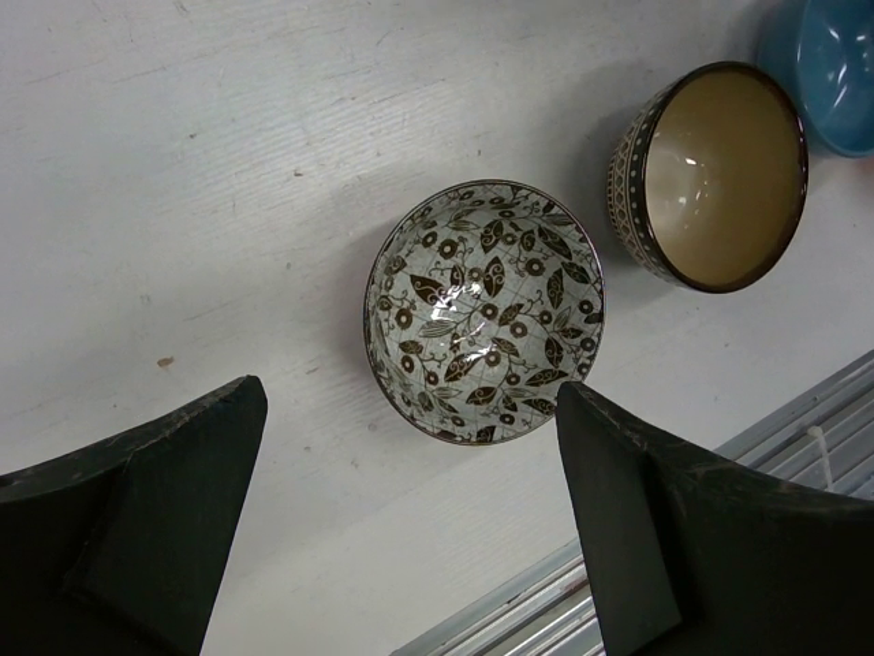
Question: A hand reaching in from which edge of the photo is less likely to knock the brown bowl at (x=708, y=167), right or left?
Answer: left

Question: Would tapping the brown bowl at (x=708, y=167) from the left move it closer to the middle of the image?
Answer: no

